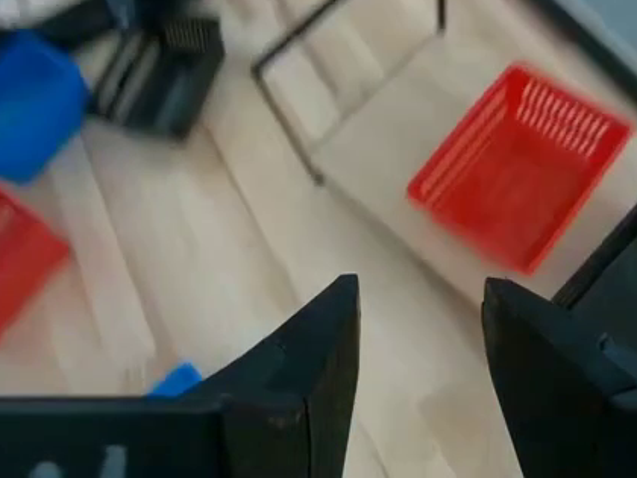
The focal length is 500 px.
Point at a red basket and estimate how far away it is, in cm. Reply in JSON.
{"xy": [502, 184], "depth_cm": 45.2}
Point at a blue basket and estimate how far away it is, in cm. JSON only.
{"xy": [25, 78], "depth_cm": 59.8}
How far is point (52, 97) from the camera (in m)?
0.541
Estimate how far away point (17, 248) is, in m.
0.528
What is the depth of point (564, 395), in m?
0.070
